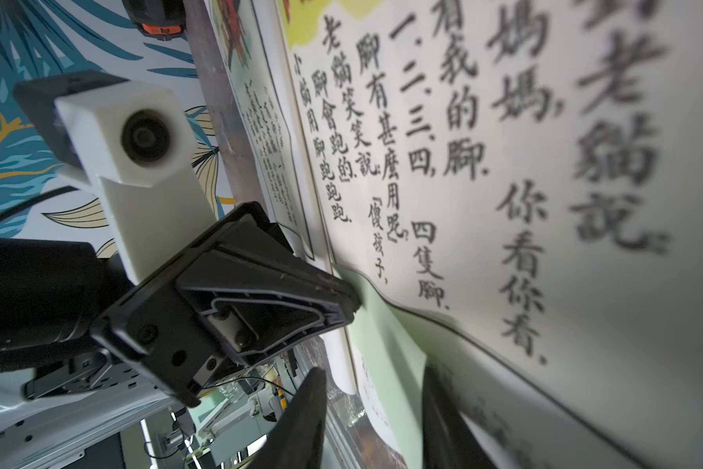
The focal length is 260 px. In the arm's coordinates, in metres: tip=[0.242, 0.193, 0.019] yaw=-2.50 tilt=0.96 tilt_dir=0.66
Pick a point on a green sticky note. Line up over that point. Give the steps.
Green sticky note: at (378, 324)
Going straight down, the gripper lands at: (400, 360)
Error right in the image ≈ -0.016 m
Error up in the image ≈ 0.004 m
Image right, in the arm's axes = (cos(yaw), sin(yaw)) = (cos(-2.50), sin(-2.50)) = (-0.801, -0.598)
Image up, in the arm's axes = (-sin(yaw), cos(yaw)) = (0.598, -0.801)
Move = error right × image right + error up × image up = -0.016 × (-0.801, -0.598) + 0.004 × (0.598, -0.801) = (0.015, 0.006) m
Target = tip + move = (0.242, 0.193) + (0.015, 0.006) = (0.257, 0.199) m
Distance to move = √(0.015² + 0.006²) = 0.016 m
Lined up before moving (within 0.02 m)? 0.016 < 0.02, so yes
